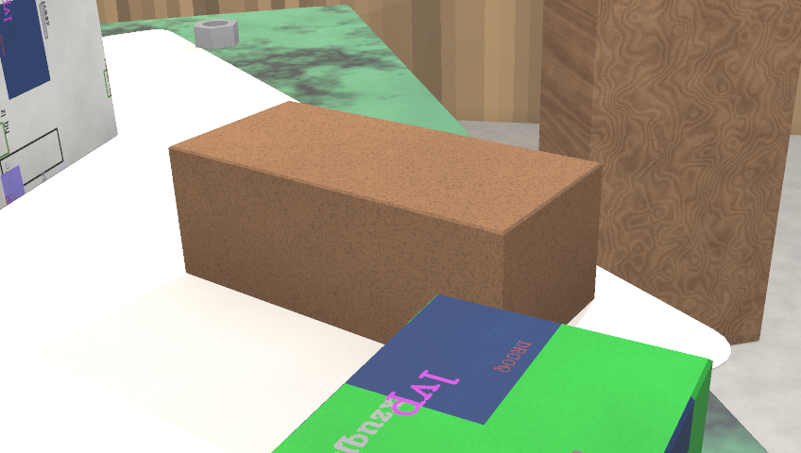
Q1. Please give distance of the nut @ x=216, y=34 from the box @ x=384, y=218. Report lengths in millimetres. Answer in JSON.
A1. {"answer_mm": 478}

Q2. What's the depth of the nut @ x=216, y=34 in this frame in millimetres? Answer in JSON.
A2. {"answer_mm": 750}

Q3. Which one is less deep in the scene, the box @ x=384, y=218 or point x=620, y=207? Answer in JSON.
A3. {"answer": "box @ x=384, y=218"}

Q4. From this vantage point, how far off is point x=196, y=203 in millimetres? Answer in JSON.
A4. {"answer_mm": 376}

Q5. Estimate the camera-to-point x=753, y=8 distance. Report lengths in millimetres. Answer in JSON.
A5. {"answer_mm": 1588}

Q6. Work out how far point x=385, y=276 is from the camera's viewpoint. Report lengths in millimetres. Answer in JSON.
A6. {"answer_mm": 328}

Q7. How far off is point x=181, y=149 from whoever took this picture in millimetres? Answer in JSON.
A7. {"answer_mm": 371}

